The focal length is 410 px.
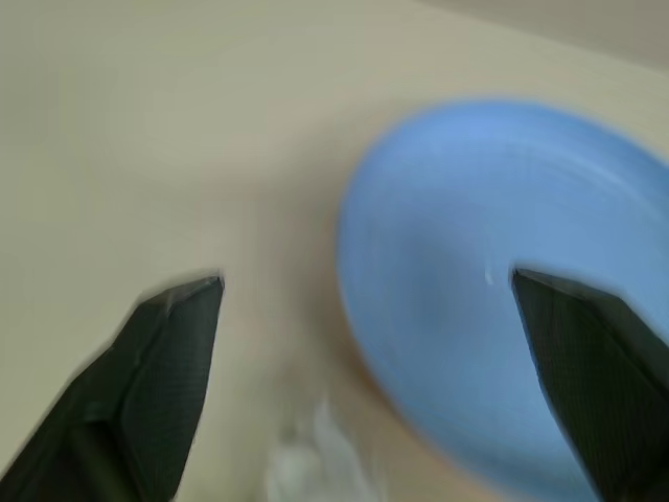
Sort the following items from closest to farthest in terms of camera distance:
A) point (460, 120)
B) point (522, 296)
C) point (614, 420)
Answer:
point (614, 420)
point (522, 296)
point (460, 120)

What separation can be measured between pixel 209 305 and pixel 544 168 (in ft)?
0.706

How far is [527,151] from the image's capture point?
0.238 meters

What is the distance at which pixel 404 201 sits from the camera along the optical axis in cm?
20.6

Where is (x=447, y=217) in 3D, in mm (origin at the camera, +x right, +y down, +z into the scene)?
(60, -19, 212)

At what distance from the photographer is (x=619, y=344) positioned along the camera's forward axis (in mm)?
65

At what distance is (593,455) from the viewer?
0.237ft

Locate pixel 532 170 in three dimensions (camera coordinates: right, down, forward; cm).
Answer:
(11.5, -4.7, 23.4)

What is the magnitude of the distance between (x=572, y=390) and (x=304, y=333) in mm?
117

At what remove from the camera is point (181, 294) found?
0.081 metres

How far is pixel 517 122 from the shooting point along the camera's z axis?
23.7 centimetres

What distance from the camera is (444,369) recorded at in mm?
163

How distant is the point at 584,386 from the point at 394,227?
0.428ft

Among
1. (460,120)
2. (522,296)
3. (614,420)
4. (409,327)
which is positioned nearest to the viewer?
(614,420)

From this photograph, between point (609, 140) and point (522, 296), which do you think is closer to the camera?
point (522, 296)

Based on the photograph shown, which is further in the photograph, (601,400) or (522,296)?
(522,296)

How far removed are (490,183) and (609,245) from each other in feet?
0.227

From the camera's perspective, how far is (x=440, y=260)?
0.197m

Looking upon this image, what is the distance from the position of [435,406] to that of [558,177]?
0.518 feet

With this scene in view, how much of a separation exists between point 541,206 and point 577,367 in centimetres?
17.1

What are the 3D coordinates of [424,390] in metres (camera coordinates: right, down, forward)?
(0.036, 0.052, 0.157)

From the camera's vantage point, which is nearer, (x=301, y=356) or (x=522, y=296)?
(x=522, y=296)

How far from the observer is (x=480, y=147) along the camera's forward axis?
0.234m
